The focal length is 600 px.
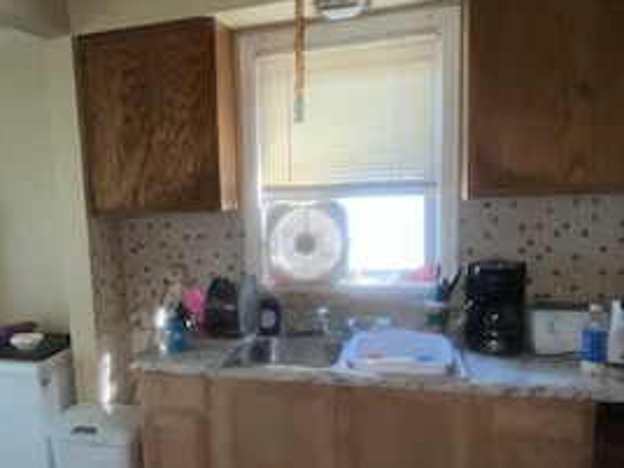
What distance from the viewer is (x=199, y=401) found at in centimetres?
212

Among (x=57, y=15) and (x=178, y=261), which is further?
(x=178, y=261)

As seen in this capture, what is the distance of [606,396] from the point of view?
75.1 inches

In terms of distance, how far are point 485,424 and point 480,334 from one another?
1.27ft

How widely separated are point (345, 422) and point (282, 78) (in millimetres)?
1397

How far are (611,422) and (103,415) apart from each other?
1847 mm

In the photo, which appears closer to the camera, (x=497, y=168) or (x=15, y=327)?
(x=497, y=168)

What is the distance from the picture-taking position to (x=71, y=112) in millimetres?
2320

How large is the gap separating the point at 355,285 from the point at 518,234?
62 cm

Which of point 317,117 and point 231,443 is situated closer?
point 231,443

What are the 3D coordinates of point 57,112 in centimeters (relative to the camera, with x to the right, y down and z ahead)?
(-106, -50, 234)

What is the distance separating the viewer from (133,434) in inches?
87.4

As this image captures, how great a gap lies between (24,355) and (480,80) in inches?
81.9

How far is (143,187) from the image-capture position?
233 centimetres

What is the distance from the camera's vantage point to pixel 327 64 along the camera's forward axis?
8.33 ft

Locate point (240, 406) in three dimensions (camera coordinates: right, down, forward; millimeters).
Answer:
(-272, 619, 2091)

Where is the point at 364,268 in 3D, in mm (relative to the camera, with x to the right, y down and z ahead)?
(178, 156, 2591)

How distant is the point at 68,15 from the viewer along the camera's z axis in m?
2.32

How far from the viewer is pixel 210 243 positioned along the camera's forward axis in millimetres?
2645

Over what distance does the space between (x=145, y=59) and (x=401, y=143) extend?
1.06 metres

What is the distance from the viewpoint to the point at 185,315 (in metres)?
2.42
